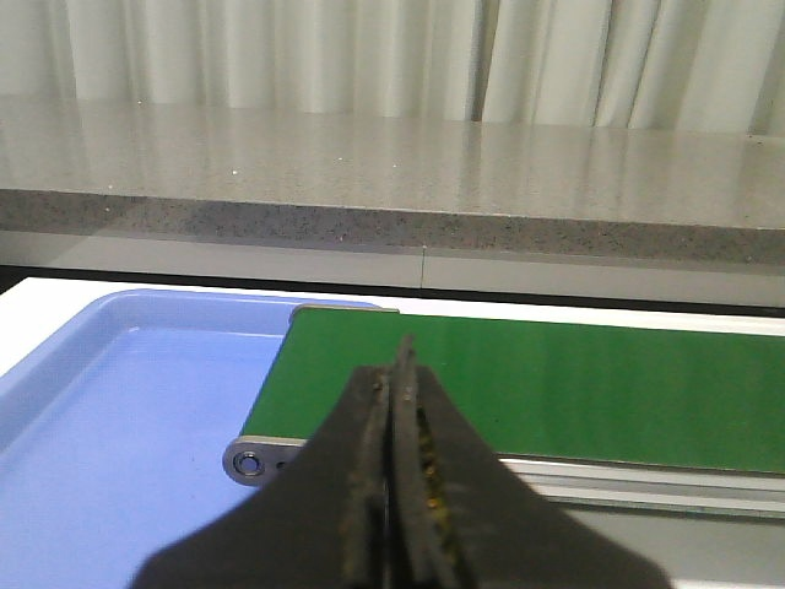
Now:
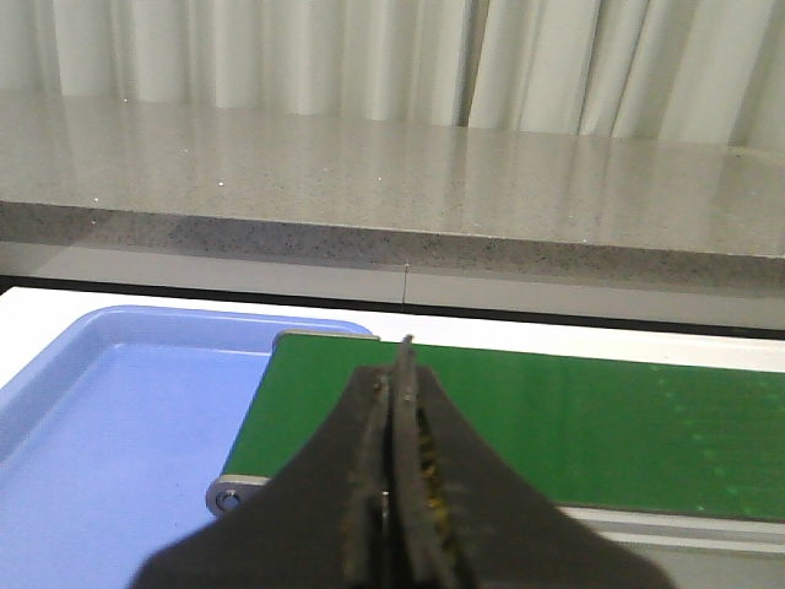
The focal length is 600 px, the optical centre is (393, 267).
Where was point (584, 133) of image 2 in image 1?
[600, 124]
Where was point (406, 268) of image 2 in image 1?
[424, 250]
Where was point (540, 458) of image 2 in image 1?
[571, 422]
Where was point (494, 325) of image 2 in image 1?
[515, 308]
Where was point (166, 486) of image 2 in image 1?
[181, 461]
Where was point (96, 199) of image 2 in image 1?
[110, 187]
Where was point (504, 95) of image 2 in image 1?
[518, 88]
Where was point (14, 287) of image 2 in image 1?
[28, 278]
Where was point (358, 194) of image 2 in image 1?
[373, 180]
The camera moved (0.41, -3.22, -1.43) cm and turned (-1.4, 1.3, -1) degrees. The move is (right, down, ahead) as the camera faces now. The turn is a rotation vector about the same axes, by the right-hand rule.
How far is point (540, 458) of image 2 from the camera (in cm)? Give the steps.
Same point in image 1: (571, 422)
Lens distortion: small
With the camera's turn undone = (571, 422) rotated by (1.4, -1.3, 1) degrees = (553, 408)
Parallax in y = 408 - 458 = -50 px
Pixels from centre = 408 - 267 = 141 px
Depth = (focal length * move down - pixels from centre * move ahead) / parallax = (600 * (-3.22) - 141 * (-1.43)) / (-50) = (-1932 - (-201.63)) / (-50) = -1730.37 / (-50) = 34.6 cm
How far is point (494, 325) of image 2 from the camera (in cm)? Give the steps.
Same point in image 1: (515, 308)
Lens distortion: small
With the camera's turn undone = (515, 308) rotated by (1.4, -1.3, 1) degrees = (500, 295)
Parallax in y = 295 - 325 = -30 px
Pixels from centre = 295 - 267 = 28 px
Depth = (focal length * move down - pixels from centre * move ahead) / parallax = (600 * (-3.22) - 28 * (-1.43)) / (-30) = (-1932 - (-40.04)) / (-30) = -1891.96 / (-30) = 63.1 cm
